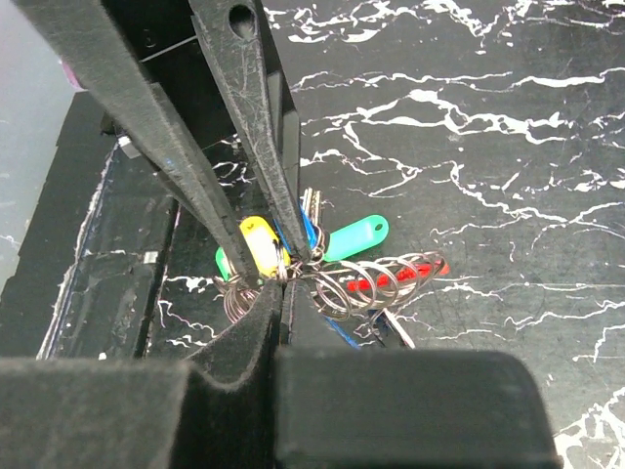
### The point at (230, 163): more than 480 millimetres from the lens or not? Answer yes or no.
no

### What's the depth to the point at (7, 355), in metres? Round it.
It's roughly 0.29 metres from the lens.

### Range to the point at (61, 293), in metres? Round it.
0.30 metres.

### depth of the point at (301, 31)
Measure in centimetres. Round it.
About 39 centimetres.

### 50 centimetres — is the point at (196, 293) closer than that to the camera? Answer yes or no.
yes

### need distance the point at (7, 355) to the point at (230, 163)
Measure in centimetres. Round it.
Approximately 21 centimetres.

